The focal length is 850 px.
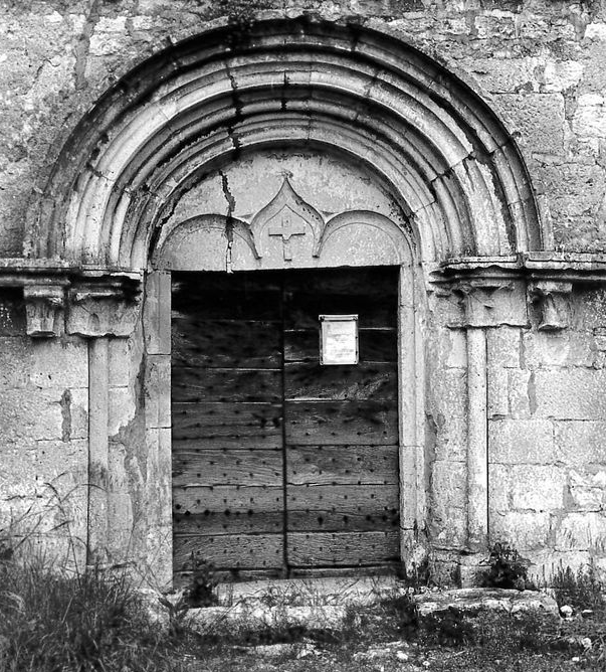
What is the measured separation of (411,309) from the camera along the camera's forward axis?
17.4ft

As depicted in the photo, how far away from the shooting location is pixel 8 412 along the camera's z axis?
15.4 feet

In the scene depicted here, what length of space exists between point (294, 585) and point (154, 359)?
1.63m

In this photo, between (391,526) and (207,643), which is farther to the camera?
(391,526)

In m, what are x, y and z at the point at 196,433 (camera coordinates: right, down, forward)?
(-0.66, 0.60, 5.32)

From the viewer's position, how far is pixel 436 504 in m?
5.11

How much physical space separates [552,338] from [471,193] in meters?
0.96

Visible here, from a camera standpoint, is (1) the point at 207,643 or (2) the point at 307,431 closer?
(1) the point at 207,643

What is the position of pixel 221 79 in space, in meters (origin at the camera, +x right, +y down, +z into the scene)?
(-0.46, -1.46, 4.88)

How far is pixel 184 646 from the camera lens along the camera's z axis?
4326 mm

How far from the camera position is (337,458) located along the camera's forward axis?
17.7 ft

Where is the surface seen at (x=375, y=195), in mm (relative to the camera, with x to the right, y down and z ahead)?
(451, -874, 5323)

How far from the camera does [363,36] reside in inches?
190

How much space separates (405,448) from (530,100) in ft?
7.25

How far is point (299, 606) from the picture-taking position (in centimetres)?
489

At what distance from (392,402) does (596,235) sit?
159 centimetres

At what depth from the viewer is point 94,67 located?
15.7 ft

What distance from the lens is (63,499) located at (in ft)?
15.4

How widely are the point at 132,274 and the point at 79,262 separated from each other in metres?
0.29

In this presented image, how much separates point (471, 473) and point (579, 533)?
0.72 metres

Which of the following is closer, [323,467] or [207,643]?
[207,643]
